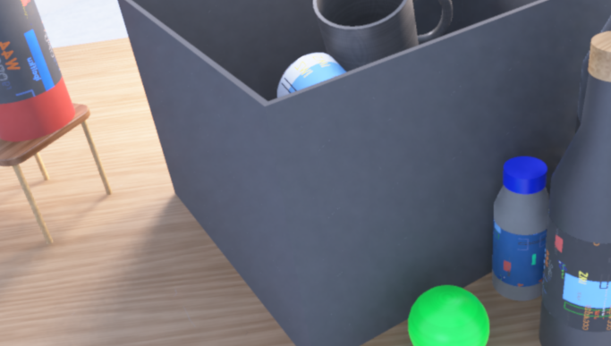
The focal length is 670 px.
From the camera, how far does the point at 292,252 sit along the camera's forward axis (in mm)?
432

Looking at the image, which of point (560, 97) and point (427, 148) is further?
point (560, 97)

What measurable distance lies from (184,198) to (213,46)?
15.7 cm

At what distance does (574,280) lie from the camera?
0.42 m

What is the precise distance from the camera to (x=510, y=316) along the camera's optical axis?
0.51 meters

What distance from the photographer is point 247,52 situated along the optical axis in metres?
0.69

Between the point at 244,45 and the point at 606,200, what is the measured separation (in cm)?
41.1

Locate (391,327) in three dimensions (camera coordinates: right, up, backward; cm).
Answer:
(6.6, -12.0, -51.6)

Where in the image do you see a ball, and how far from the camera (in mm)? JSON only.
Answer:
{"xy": [448, 326], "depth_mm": 445}

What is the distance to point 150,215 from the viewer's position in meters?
0.69

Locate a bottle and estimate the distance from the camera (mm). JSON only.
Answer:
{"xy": [521, 230], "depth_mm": 483}

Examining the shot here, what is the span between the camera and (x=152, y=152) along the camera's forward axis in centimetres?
80.2

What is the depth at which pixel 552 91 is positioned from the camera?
0.49 metres

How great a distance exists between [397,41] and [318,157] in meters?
0.23

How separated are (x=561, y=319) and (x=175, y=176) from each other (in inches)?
15.60

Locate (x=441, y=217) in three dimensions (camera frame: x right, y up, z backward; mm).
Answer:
(100, -33, -490)

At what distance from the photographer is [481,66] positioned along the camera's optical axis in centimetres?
44.5

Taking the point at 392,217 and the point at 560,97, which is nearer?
the point at 392,217

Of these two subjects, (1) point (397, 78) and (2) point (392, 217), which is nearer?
(1) point (397, 78)
